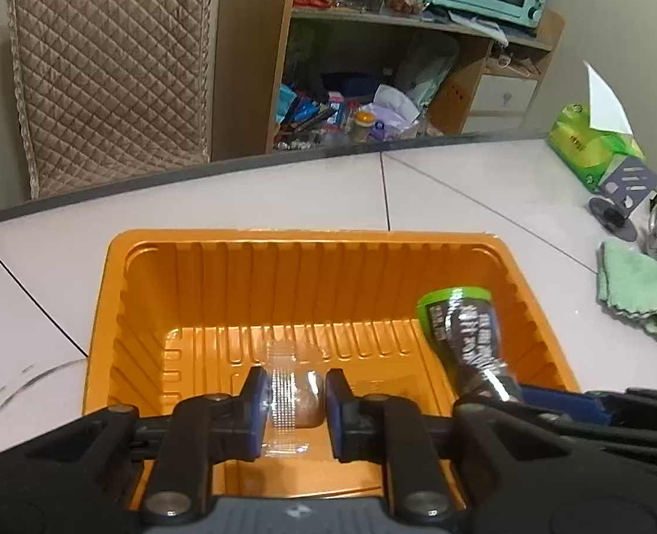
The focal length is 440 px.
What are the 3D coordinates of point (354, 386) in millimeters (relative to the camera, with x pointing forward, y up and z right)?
(286, -80, 18)

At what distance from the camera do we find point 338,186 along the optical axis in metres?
0.440

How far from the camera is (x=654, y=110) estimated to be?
2.899 feet

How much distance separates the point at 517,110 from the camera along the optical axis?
4.094 ft

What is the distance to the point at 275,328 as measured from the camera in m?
0.306

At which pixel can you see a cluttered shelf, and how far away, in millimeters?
[369, 45], 1271 millimeters

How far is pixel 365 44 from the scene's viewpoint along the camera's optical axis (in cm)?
126.6

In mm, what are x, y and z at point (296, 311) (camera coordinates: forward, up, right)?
(304, -31, -22)

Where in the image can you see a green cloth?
[640,299]

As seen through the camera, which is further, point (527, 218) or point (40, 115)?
point (40, 115)

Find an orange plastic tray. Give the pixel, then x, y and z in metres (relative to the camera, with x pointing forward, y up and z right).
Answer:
(310, 257), at (0.282, 0.006, -0.012)

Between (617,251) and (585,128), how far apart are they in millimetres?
232

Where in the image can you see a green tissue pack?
[588,150]

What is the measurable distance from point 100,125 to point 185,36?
273 millimetres

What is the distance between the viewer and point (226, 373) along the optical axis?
0.900 ft

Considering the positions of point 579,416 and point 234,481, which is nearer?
point 579,416

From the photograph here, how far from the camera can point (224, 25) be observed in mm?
1020

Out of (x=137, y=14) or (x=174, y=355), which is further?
(x=137, y=14)

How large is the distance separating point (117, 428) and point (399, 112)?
1142mm

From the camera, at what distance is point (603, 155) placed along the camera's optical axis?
533mm

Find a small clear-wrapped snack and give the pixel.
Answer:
[295, 393]

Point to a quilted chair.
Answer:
[110, 51]

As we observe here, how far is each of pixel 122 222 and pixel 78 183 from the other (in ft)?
2.332
